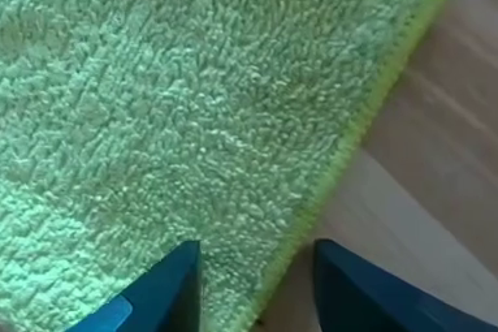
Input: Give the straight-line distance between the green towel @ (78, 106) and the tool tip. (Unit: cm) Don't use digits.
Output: Seven centimetres.
